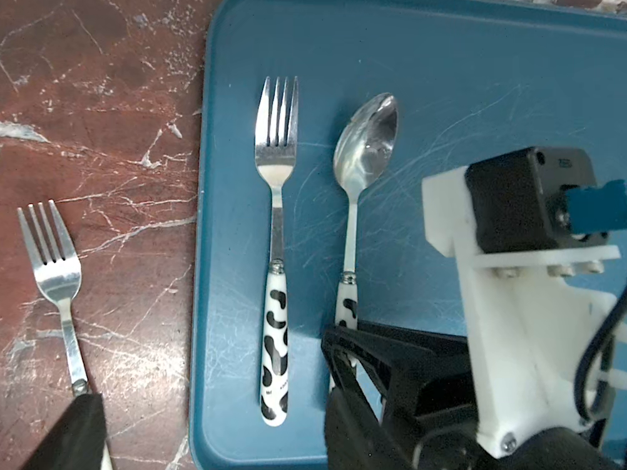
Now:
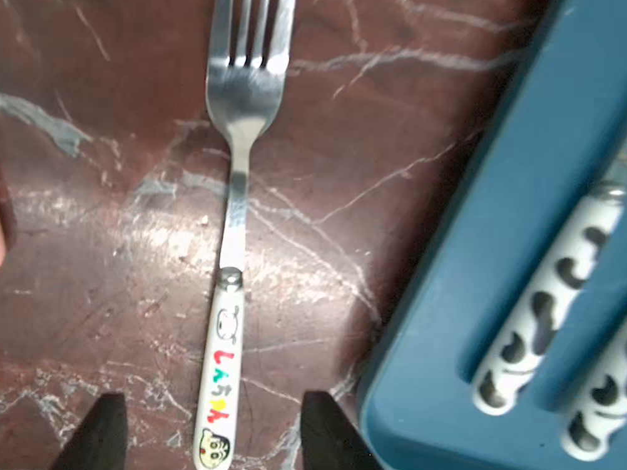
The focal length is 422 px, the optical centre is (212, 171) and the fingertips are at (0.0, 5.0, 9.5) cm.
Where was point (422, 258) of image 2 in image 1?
[192, 338]
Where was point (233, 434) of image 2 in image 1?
out of view
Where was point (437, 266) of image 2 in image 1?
[209, 340]
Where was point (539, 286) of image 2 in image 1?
[265, 333]
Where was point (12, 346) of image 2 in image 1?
out of view
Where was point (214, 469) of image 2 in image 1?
out of view
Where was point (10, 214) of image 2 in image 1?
out of view
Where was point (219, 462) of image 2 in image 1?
out of view
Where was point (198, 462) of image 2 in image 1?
out of view
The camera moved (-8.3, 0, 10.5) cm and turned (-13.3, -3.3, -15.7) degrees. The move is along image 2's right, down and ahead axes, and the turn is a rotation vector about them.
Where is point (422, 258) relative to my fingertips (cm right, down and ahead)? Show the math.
In image 1: (192, 338)
Lens distortion: small
Without the rotation = (192, 338) rotated by (13.3, 3.3, 15.7) degrees = (188, 226)
Parallax in x = 188 - 422 = -234 px
Pixels from centre = 188 - 212 = -24 px
Depth = (focal length * move right - pixels from centre * move ahead) / parallax = (422 * (-8.3) - (-24) * 10.5) / (-234) = (-3502.6 - (-252)) / (-234) = -3250.6 / (-234) = 13.9 cm
Right of the camera ~ 6.9 cm
Down from the camera ~ 2.7 cm
From the fingertips = (right, down, depth) - fingertips = (6.9, 2.7, 13.9) - (0.0, 5.0, 9.5) = (6.9, -2.3, 4.4) cm
Between the fingers? no
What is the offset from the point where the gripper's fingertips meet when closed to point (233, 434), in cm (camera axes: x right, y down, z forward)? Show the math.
In image 1: out of view, so can't triangulate
Estimated depth ~ 15.9 cm
Right of the camera ~ 0.8 cm
Down from the camera ~ 9.3 cm
From the fingertips = (right, down, depth) - fingertips = (0.8, 9.3, 15.9) - (0.0, 5.0, 9.5) = (0.8, 4.3, 6.4) cm
Between the fingers? no
